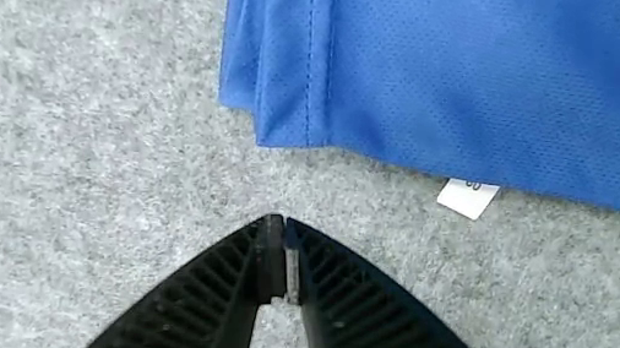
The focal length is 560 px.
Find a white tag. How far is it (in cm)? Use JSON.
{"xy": [467, 197], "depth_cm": 15.9}
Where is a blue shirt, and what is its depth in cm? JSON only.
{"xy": [479, 14], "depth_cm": 13.9}
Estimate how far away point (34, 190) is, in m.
0.170
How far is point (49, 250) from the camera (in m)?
0.176
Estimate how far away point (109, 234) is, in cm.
17.2
